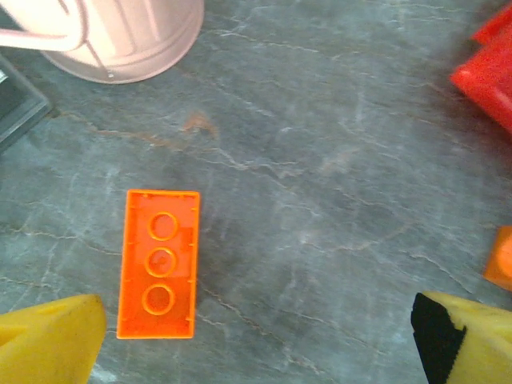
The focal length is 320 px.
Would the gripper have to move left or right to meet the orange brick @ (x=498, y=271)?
right
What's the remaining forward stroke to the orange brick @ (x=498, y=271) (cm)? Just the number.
6.5
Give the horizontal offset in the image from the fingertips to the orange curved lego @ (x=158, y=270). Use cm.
left 4.3
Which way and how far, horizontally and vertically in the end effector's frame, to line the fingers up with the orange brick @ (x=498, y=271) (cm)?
right 13.0, down 3.9
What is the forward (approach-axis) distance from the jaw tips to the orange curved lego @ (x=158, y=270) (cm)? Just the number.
4.1
